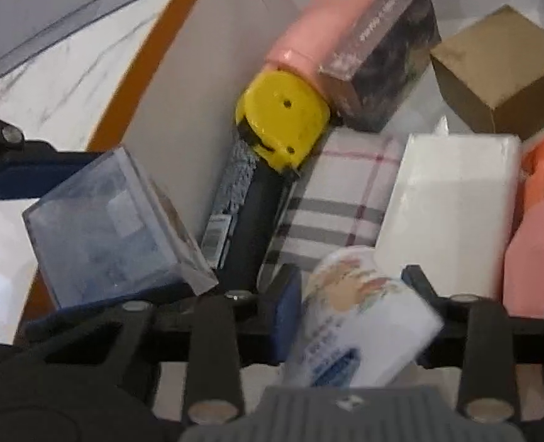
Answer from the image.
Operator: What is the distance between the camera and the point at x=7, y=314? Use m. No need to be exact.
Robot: About 0.37m
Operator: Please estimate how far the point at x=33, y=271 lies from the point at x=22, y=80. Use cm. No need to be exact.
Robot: About 38cm
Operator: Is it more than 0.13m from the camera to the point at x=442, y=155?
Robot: Yes
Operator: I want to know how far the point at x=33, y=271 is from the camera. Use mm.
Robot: About 379mm
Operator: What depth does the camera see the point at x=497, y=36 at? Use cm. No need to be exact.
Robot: About 22cm
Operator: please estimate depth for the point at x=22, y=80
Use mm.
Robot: About 613mm
